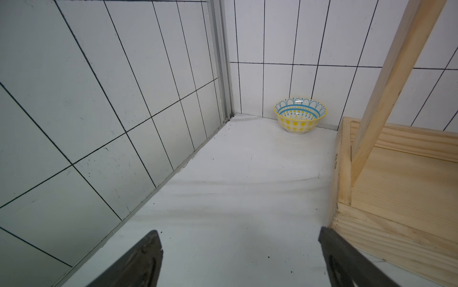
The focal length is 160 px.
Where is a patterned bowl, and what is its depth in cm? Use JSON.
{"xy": [299, 113], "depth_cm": 41.2}
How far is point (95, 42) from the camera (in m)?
0.24
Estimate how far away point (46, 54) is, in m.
0.20
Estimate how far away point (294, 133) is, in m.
0.39
